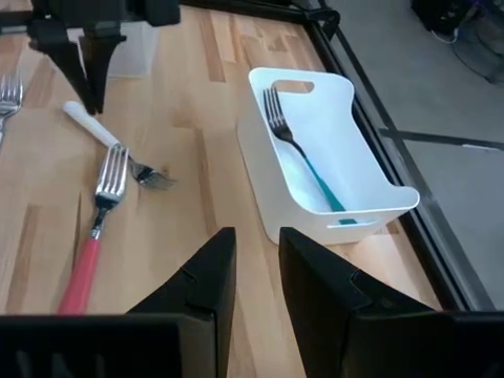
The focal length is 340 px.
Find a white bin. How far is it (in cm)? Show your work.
Pixel: (359, 200)
Opposite edges: (255, 68), (358, 240)
Size in the image = sqrt((358 - 255)^2 + (240 - 68)^2) = 200 px
True size: about 22.0 cm
Distance from the camera = focal length * true size / size in the image = 340 * 22.0 / 200 = 37.4 cm
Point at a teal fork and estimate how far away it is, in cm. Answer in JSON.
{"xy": [302, 158], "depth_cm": 41.4}
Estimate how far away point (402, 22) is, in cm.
300.7
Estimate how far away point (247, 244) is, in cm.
34.2
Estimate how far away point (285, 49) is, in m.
0.58
